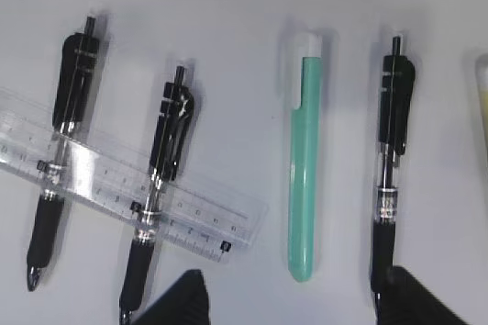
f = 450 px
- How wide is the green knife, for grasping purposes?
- About 0.6 inches.
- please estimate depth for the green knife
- About 8.9 inches.
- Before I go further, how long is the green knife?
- About 5.0 inches.
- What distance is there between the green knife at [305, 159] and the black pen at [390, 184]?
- About 1.8 inches.
